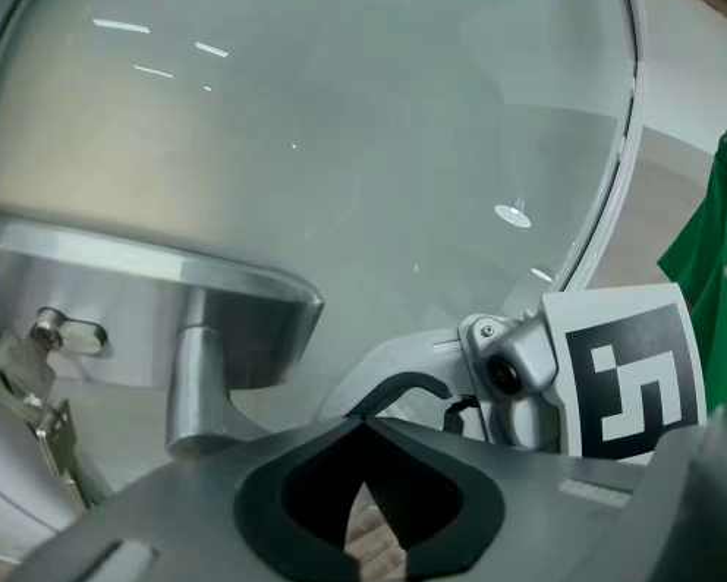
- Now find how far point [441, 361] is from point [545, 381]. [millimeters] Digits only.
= 51
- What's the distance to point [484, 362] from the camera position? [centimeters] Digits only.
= 9.3
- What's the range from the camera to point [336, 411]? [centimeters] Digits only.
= 10.7
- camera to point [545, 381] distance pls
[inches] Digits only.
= 2.9
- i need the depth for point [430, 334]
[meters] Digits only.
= 0.117
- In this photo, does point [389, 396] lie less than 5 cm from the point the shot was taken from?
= No
